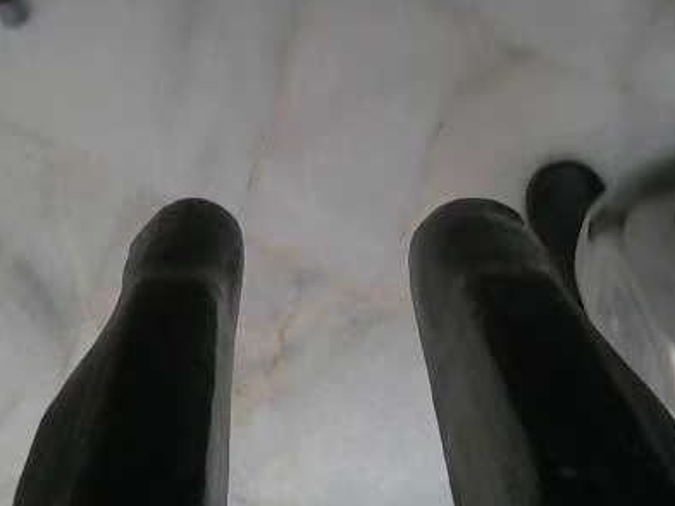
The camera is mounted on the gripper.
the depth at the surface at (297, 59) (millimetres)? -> About 594mm.
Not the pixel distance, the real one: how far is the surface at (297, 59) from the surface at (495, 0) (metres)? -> 0.17m or so.
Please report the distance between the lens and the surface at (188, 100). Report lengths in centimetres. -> Maybe 61cm.
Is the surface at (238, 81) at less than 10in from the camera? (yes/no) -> no
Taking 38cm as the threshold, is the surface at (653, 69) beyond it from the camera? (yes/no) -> yes
